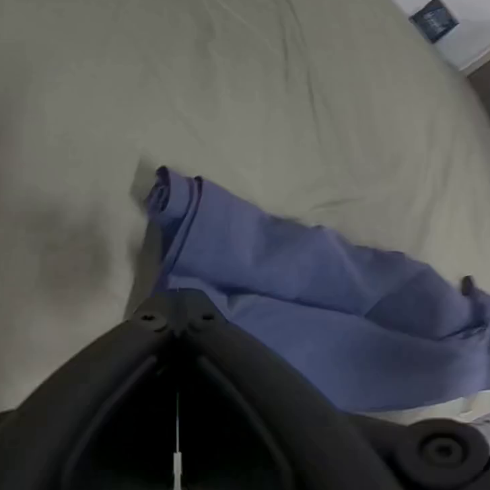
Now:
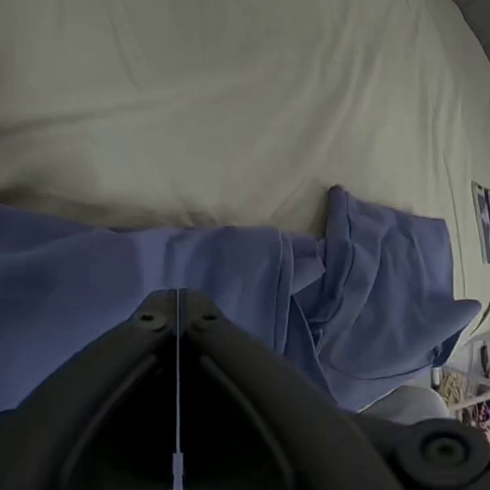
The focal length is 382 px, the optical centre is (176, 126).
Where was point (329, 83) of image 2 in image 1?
[429, 195]
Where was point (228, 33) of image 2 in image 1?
[386, 158]
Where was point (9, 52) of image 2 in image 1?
[308, 159]
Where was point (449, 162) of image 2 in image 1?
[489, 259]
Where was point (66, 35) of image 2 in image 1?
[328, 151]
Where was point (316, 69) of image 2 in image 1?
[423, 185]
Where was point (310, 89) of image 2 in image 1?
[422, 199]
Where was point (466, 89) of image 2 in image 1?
out of view
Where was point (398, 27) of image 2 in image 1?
[458, 153]
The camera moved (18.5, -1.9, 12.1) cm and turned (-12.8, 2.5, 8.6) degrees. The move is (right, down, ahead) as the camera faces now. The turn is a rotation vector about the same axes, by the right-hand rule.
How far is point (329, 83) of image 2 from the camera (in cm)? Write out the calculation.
Same point in image 1: (429, 195)
Lens distortion: too large to triangulate
Depth by eye ≈ 34.9 cm
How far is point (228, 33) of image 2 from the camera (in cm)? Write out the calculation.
Same point in image 1: (386, 158)
Lens distortion: too large to triangulate
Depth by eye ≈ 29.2 cm
